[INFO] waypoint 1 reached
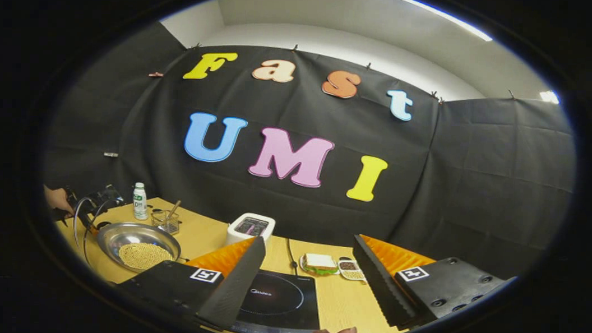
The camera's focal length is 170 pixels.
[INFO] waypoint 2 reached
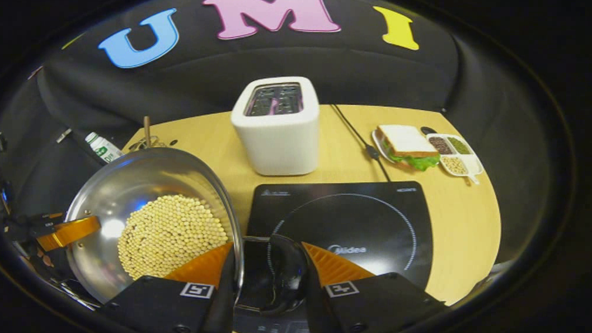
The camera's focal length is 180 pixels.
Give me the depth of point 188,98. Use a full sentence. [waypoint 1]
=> Seen from the camera, point 188,98 lies at a depth of 732 mm.
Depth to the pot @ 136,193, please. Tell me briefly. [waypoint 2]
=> The depth at the pot @ 136,193 is 163 mm.
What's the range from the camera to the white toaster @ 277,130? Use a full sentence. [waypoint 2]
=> From the look of it, the white toaster @ 277,130 is 232 mm from the camera.
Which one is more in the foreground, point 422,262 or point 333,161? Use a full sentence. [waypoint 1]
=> Checking point 422,262 against point 333,161, the one with less depth is point 422,262.
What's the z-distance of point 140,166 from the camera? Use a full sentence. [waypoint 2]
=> The distance from the camera to point 140,166 comes out to 155 mm.
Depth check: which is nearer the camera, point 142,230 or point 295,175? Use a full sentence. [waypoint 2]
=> Of point 142,230 and point 295,175, the one in front from the camera's view is point 142,230.
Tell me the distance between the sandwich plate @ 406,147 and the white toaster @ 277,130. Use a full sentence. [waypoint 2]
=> The vector from the sandwich plate @ 406,147 to the white toaster @ 277,130 has a length of 290 mm.
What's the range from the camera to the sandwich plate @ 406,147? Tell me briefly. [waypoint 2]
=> The depth of the sandwich plate @ 406,147 is 327 mm.
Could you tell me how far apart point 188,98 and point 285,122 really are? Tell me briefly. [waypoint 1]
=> Point 188,98 and point 285,122 are 625 mm apart.
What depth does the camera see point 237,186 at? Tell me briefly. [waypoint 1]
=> The range from the camera to point 237,186 is 856 mm.
